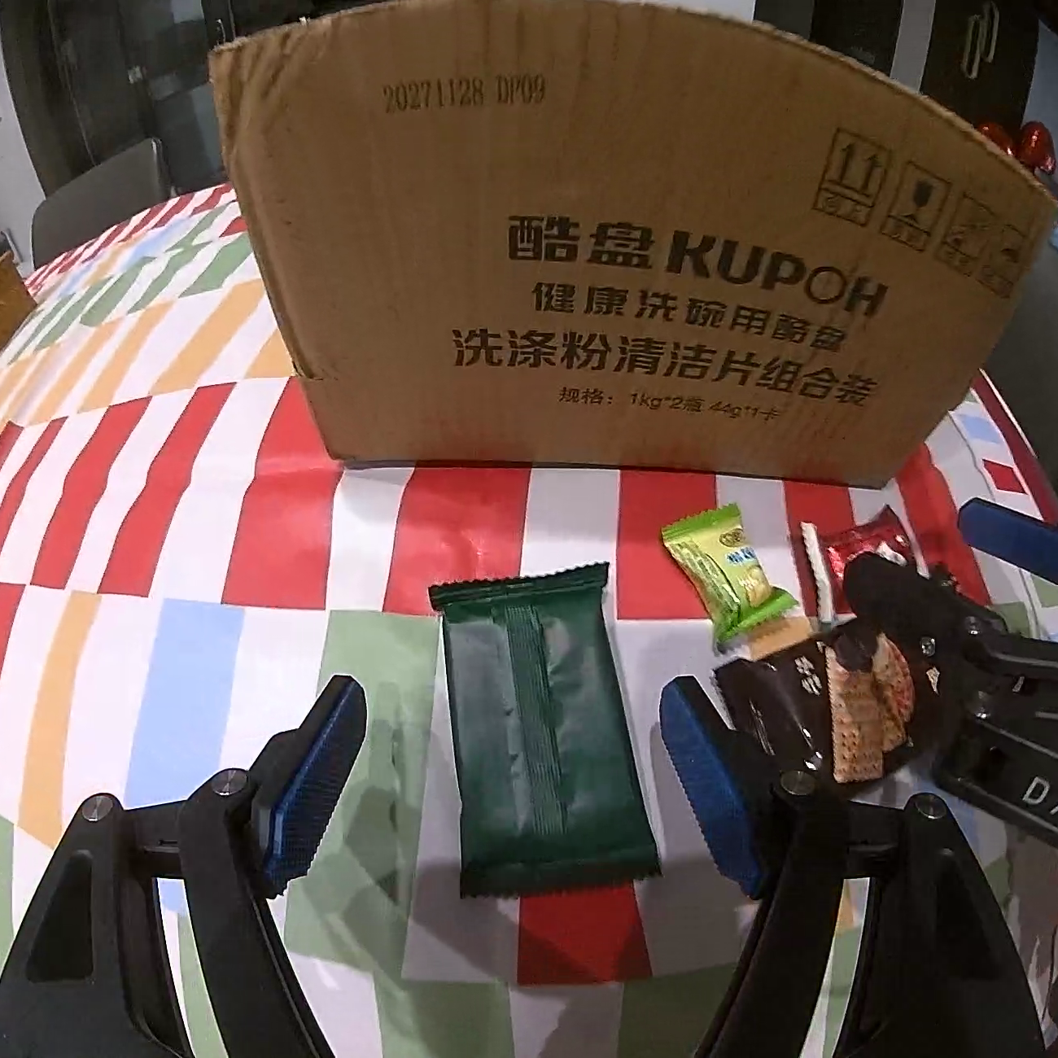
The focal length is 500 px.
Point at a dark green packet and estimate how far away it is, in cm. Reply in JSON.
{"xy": [552, 810], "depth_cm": 11.8}
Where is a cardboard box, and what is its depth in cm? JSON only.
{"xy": [534, 229], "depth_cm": 9.8}
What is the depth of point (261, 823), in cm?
6.5
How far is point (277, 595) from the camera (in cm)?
15.7
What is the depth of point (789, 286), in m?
0.102
